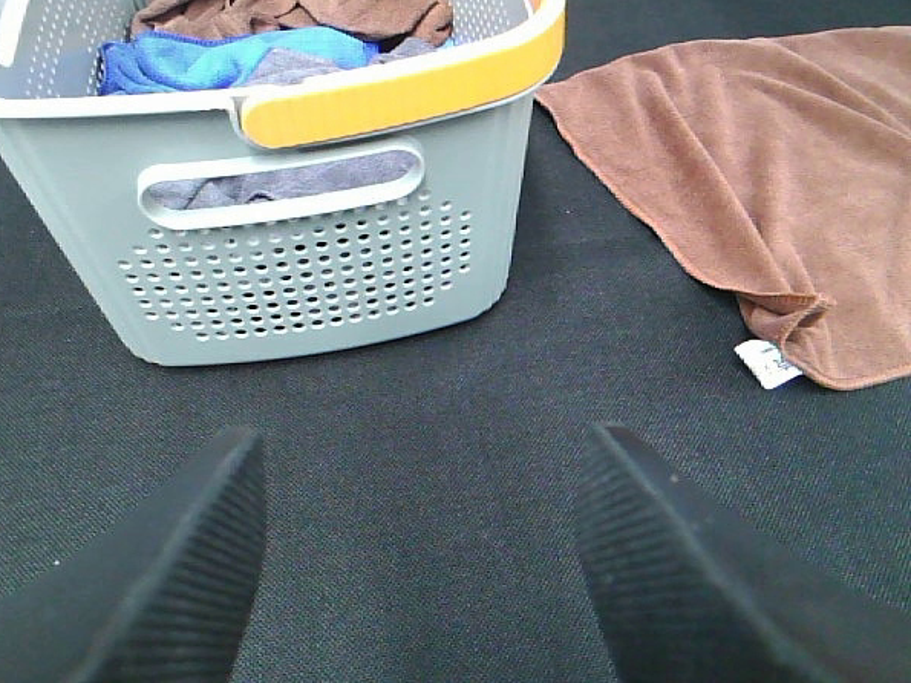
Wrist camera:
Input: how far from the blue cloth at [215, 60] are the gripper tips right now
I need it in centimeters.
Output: 40.4
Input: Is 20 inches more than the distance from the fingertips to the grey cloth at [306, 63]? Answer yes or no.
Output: yes
